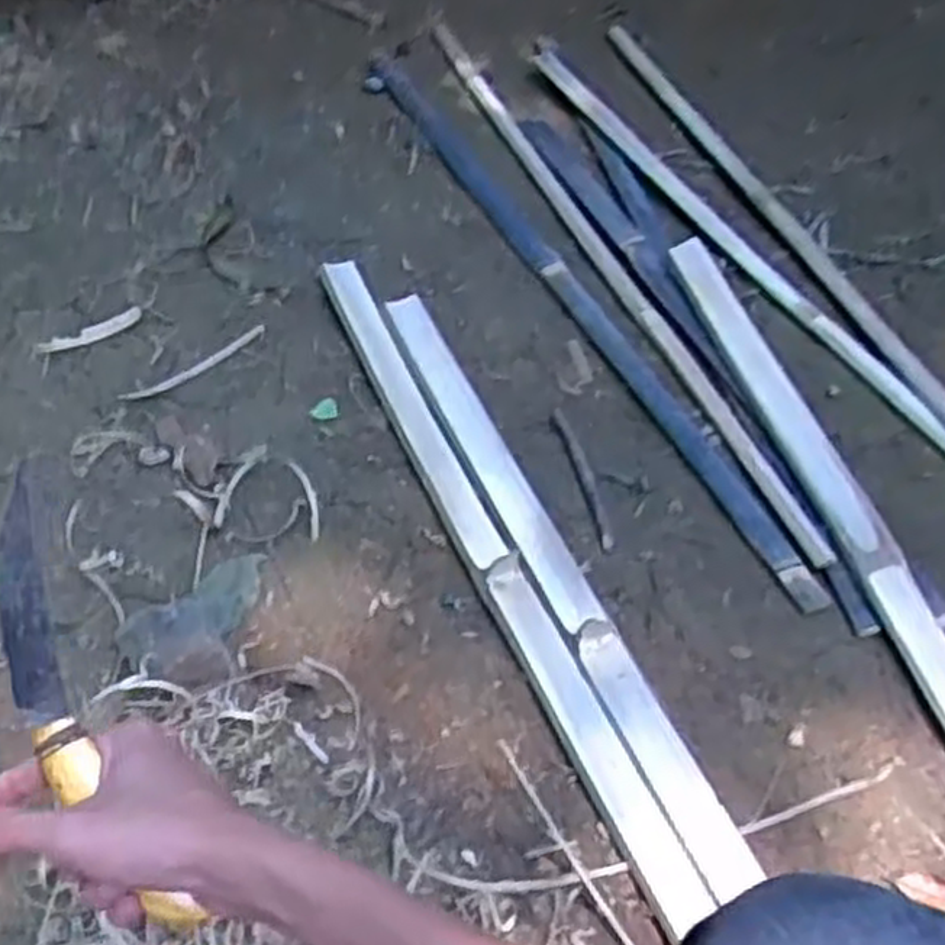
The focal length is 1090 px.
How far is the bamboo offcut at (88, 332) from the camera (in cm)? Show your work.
Edges: (36, 354), (142, 314)
Real span ≈ 11.5 cm
Span in the image = sqrt((142 - 36)^2 + (354 - 314)^2) = 113 px
Depth = focal length * real span / span in the image = 1090 * 11.5 / 113 = 110.9 cm
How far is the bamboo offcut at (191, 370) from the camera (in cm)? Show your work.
Edges: (126, 402), (265, 329)
Real span ≈ 15.6 cm
Span in the image = sqrt((265 - 126)^2 + (402 - 329)^2) = 157 px
Depth = focal length * real span / span in the image = 1090 * 15.6 / 157 = 108.3 cm
